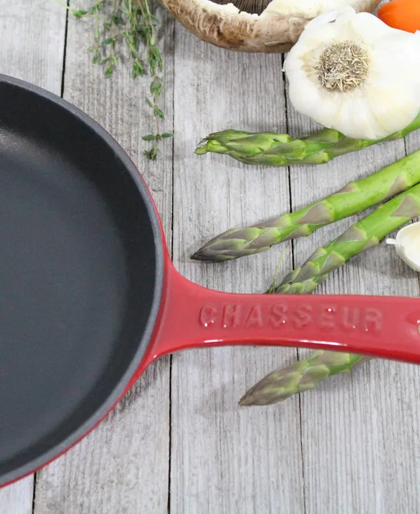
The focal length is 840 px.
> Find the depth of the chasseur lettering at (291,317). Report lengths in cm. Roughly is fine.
37 cm.
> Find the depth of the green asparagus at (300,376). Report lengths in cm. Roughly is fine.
43 cm.
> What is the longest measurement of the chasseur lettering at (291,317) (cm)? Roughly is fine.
8 cm.
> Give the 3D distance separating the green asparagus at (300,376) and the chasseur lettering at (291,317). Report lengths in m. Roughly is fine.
0.06 m.
